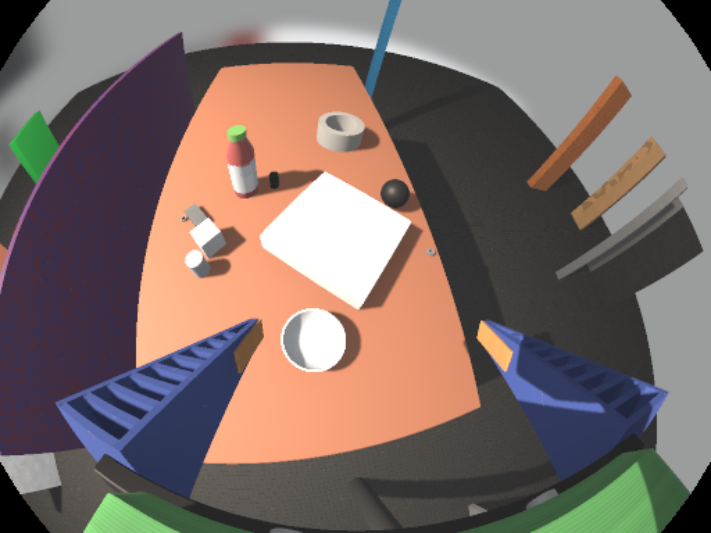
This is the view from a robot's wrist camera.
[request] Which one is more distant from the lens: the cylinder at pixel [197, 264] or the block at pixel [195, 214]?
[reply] the block
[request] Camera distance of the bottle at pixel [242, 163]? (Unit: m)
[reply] about 0.355 metres
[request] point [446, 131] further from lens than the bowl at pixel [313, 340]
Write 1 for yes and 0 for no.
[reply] 1
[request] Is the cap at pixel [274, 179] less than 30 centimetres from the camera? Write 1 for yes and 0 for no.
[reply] 0
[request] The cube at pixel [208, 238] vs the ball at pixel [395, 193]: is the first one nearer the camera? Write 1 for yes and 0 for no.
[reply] 1
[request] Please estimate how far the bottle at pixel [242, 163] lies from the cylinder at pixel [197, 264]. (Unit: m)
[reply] about 0.174 metres
